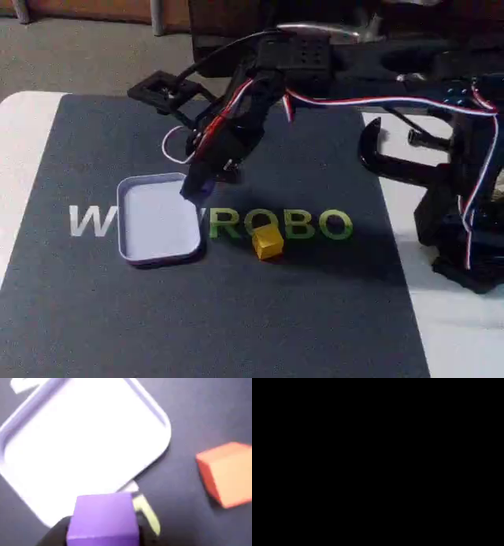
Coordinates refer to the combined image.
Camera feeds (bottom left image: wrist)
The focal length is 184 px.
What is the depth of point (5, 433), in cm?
14.1
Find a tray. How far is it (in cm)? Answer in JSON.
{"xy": [17, 432], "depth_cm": 14.2}
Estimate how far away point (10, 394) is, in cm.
14.1
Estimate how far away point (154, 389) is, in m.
0.12
